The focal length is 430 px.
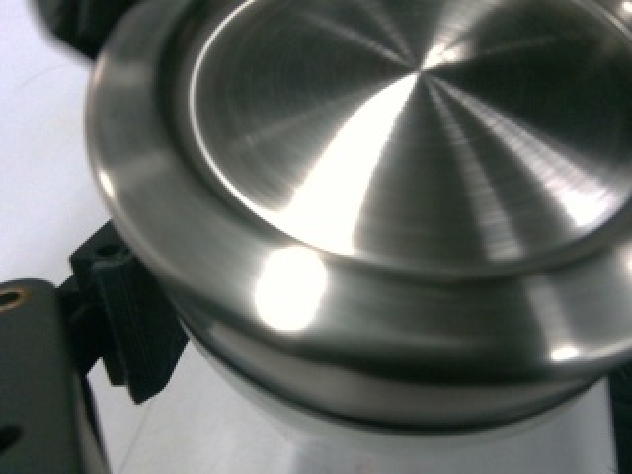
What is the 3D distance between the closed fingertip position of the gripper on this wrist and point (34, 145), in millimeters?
246

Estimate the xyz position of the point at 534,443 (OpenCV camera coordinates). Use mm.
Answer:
(96, 91, 180)

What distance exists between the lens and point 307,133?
0.072 meters

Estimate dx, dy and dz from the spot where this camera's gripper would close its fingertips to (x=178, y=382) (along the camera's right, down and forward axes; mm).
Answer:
(-75, 69, 89)

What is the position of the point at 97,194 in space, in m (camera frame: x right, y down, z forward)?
(-0.120, -0.024, 0.249)

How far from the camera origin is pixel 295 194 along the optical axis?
0.219 ft

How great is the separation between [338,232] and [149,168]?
0.103 feet

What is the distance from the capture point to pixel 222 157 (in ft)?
0.233

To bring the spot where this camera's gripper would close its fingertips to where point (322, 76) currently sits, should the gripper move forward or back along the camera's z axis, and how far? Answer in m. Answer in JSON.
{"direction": "back", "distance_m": 0.030}

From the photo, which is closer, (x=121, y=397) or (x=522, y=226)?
(x=522, y=226)

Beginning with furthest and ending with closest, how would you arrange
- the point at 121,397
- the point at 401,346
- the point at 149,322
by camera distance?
the point at 121,397, the point at 149,322, the point at 401,346

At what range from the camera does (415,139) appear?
0.069 metres

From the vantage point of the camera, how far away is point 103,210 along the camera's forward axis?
0.244 metres

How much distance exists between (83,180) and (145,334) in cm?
20.4

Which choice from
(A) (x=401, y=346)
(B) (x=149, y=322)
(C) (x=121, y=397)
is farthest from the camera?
(C) (x=121, y=397)

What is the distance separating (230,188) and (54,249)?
20.2 cm

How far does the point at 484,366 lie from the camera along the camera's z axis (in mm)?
52

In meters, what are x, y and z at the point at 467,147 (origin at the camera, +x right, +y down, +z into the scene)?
(0.025, -0.015, 0.068)

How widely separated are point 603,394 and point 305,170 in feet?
0.663

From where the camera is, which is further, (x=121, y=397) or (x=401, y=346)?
(x=121, y=397)

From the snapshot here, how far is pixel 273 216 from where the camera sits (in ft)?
0.216

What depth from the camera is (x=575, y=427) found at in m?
0.183

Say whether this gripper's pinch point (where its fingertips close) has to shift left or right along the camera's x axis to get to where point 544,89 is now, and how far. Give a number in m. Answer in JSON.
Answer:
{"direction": "right", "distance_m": 0.025}

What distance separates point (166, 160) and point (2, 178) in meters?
0.239

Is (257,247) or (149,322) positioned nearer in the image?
(257,247)

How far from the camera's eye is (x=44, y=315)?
7.1 cm
